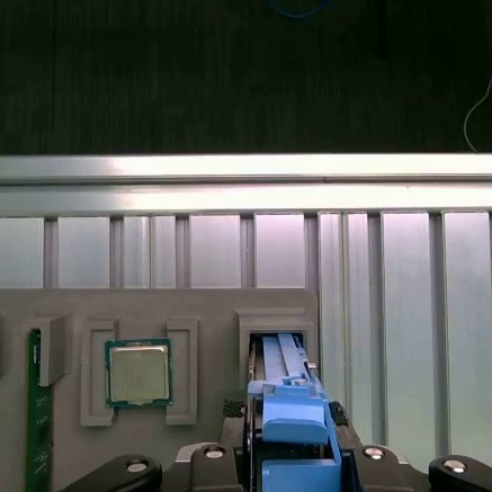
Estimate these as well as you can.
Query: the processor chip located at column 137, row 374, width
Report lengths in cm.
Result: 3.6 cm.
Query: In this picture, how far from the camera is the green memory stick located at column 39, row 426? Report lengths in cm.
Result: 24.2 cm.
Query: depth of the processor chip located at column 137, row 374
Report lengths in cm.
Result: 24.7 cm.
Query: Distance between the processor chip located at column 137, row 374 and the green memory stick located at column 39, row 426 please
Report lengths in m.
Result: 0.060 m.
